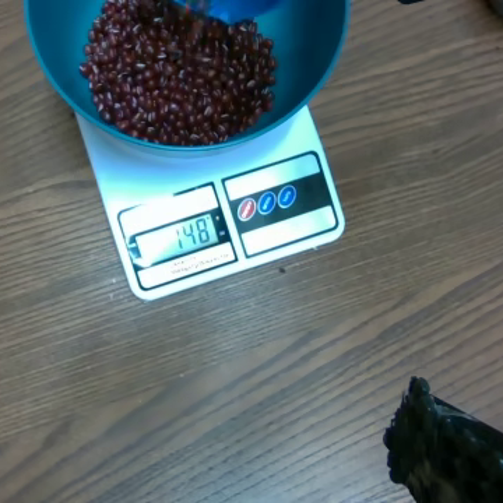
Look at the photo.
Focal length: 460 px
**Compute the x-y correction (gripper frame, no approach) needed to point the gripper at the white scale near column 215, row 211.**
Go 1.9 cm right and 3.6 cm down.

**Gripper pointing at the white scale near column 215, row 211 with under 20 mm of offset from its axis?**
no

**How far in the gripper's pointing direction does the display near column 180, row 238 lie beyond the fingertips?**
20.6 cm along the approach axis.

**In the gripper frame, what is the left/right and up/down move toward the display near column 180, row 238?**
Move the gripper 0.4 cm left and 5.2 cm down.

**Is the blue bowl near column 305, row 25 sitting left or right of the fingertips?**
From what I can see, right.

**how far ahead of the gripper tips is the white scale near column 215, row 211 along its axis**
21.4 cm in the pointing direction.

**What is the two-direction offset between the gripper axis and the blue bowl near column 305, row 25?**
It's 7.2 cm right and 7.6 cm up.

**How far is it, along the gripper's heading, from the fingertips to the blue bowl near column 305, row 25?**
Approximately 23.5 cm.

